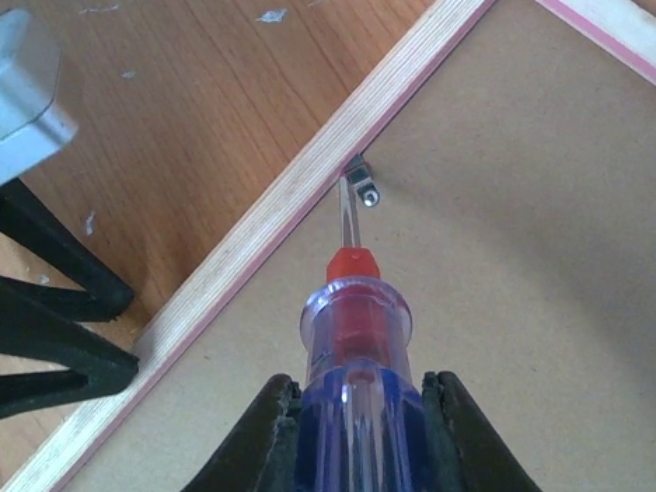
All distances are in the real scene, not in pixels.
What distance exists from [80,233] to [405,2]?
0.170 metres

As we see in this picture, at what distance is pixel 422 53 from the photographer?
0.683 feet

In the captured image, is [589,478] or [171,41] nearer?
[589,478]

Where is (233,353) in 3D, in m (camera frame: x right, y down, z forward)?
(-0.037, 0.042, 0.218)

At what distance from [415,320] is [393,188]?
5.0cm

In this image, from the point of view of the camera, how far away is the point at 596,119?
0.645 feet

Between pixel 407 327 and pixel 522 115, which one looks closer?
pixel 407 327

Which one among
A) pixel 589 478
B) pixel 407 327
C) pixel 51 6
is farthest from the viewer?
pixel 51 6

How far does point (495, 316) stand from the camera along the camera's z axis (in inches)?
7.80

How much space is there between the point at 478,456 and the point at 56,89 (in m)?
0.124

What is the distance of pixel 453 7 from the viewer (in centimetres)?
20.7

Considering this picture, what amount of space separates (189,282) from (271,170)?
0.055m

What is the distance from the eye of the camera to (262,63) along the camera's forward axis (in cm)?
23.0

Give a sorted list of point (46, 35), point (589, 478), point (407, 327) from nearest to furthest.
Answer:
point (407, 327) < point (46, 35) < point (589, 478)

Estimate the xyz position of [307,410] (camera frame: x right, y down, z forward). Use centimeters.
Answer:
(-0.3, 2.7, 9.2)

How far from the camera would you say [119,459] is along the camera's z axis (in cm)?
22.5

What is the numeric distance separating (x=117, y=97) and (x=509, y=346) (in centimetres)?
19.5

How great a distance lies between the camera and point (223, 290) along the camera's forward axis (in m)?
0.217

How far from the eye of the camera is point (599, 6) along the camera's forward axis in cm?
19.4

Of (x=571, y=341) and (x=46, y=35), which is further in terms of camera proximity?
(x=571, y=341)

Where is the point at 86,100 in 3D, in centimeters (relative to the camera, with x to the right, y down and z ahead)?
(-10.9, -6.6, 24.7)

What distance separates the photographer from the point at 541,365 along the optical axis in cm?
19.4

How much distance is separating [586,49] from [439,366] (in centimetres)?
13.2
